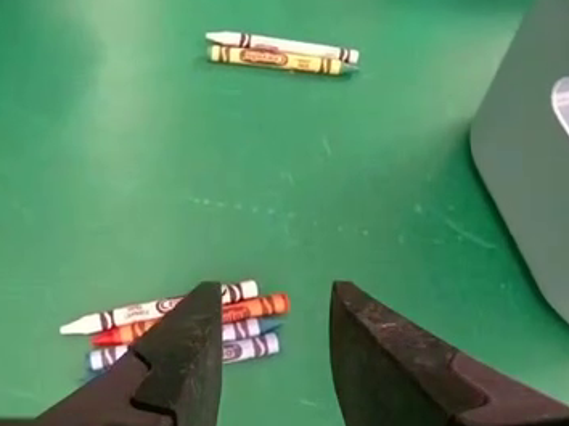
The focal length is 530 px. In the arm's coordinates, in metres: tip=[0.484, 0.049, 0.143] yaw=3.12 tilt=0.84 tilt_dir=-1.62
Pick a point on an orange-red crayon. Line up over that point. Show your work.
Orange-red crayon: pixel (269, 306)
Going straight down, the gripper lands at: (251, 410)
Gap right in the image ~ 0.009 m
Gap up in the image ~ 0.046 m
Image right, in the arm's axes = (cos(yaw), sin(yaw)) = (cos(3.12), sin(3.12)) = (-1.000, 0.022)
Image up, in the arm's axes = (-sin(yaw), cos(yaw)) = (-0.022, -1.000)
Move = gap right * image right + gap up * image up = 0.009 * (-1.000, 0.022) + 0.046 * (-0.022, -1.000) = (-0.010, -0.046) m
Target = tip + move = (0.484, 0.049) + (-0.010, -0.046) = (0.474, 0.003) m
Distance to move = sqrt((-0.010)**2 + (-0.046)**2) = 0.047 m
Lined up already (within 0.02 m)? 0.047 >= 0.02, so no
